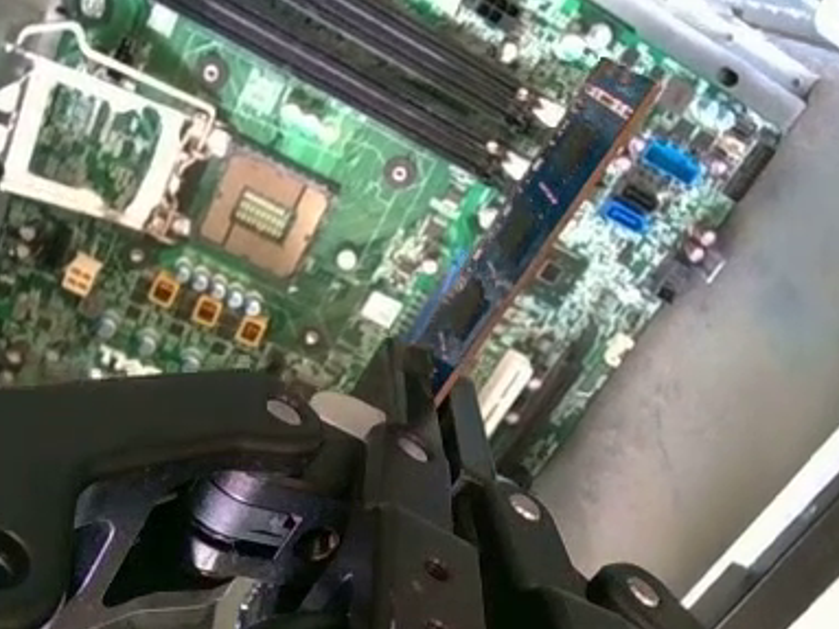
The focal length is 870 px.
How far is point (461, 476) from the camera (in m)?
0.136
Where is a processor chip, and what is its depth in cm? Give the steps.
Position in the image: (266, 211)
Opposite edges: (218, 191), (312, 238)
Size in pixels = √((312 − 218)² + (238 − 191)²) = 105 px
Physical size ≈ 3.9 cm
Depth = focal length × physical size / size in pixels = 870 × 3.9 / 105 = 32.3 cm
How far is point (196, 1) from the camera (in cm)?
28.7
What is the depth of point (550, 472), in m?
0.387
